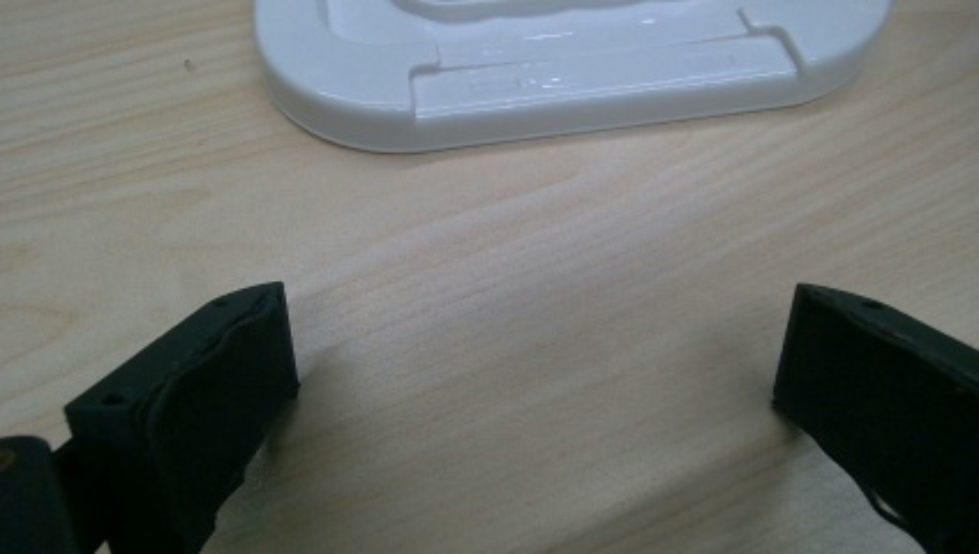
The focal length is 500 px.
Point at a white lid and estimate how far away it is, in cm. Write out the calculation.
Pixel: (405, 75)
Opposite edges: (268, 76), (853, 76)
Span in the image = 853 - 268 = 585 px
True span ~ 14.5 cm
Distance from the camera = focal length * true span / span in the image = 500 * 14.5 / 585 = 12.4 cm
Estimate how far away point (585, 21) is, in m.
0.13
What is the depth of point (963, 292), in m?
0.11
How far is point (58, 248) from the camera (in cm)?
11.2
